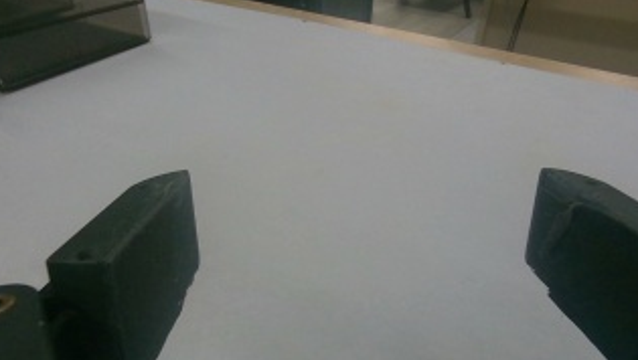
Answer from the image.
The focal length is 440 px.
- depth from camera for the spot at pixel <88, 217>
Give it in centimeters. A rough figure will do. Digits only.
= 20
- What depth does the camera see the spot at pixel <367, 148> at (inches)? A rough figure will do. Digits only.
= 10
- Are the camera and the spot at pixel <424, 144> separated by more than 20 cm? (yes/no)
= Yes.
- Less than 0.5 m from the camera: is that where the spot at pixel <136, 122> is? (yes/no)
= Yes.
